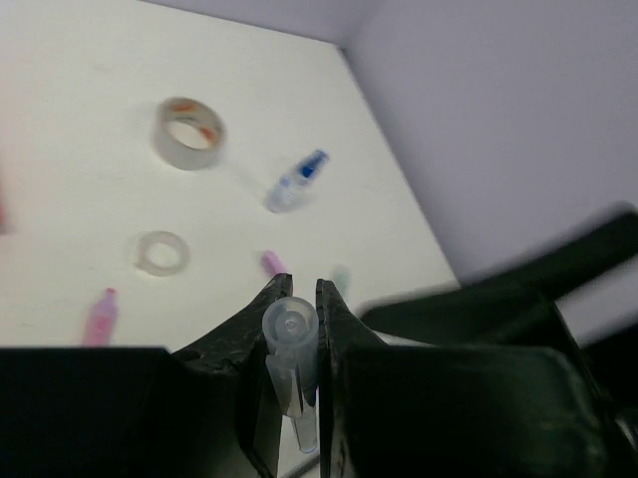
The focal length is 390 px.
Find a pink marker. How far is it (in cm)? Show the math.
Pixel: (103, 316)
Edge pixels: (90, 314), (114, 321)
Size in pixels = sqrt((114 - 90)^2 + (321 - 314)^2) = 25 px
True size: about 2.3 cm
Distance from the camera = focal length * true size / size in pixels = 390 * 2.3 / 25 = 35.9 cm
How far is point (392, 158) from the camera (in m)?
0.816
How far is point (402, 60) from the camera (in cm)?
81.5
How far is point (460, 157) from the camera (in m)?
0.763
